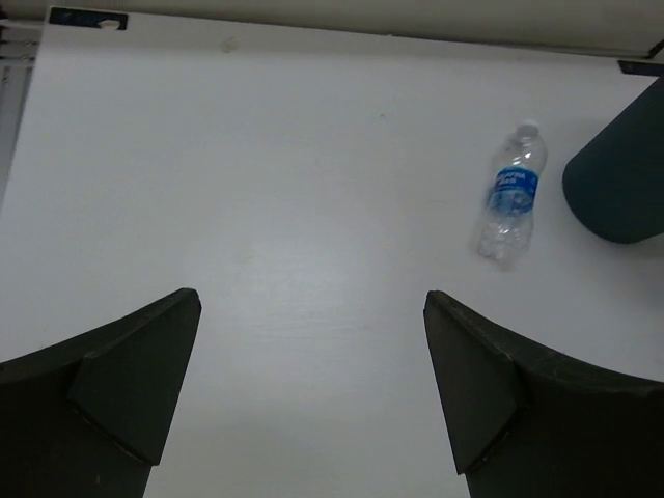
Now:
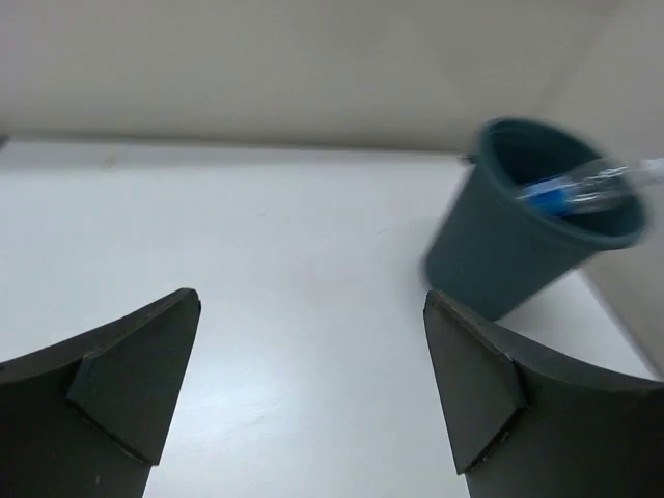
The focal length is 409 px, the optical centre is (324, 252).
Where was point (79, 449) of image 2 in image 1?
on the gripper
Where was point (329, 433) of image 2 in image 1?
[420, 356]
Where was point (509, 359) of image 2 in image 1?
on the gripper
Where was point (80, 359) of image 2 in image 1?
on the gripper
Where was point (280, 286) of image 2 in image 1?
[385, 207]
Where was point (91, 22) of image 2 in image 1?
out of view
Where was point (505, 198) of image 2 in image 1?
out of view
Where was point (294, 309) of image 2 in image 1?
[397, 232]
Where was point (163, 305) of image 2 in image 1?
on the gripper
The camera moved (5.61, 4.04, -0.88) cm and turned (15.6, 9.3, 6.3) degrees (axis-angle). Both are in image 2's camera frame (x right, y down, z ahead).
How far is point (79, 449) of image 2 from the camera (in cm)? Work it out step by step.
In image 1: it moves with the camera, so can't triangulate
Depth by eye ≈ 8.1 cm
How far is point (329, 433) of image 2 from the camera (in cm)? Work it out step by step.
In image 1: (420, 356)
Lens distortion: small
Corrected for the turn = (420, 356) rotated by (-15.6, -9.3, -6.3) degrees = (377, 473)
Shift in x = 377 − 329 = 48 px
Pixels from centre = 377 − 324 = 53 px
Depth = (focal length × move right − pixels from centre × move ahead) ÷ shift = (409 × 5.61 − 53 × (-0.88)) ÷ 48 = (2294.49 − (-46.64)) ÷ 48 = 2341.13 ÷ 48 = 48.8 cm
